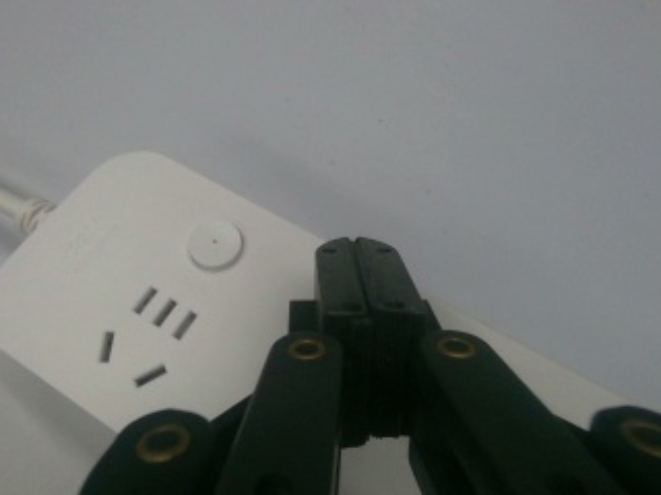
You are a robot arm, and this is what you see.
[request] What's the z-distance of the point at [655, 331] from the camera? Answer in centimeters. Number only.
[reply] 15.2
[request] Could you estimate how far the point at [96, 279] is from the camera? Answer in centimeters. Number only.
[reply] 11.2
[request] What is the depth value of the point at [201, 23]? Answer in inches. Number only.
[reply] 7.8
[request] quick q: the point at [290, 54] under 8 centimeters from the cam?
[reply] No.
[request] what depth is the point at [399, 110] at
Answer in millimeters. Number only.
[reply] 183
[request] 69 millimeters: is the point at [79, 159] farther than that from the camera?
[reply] Yes.
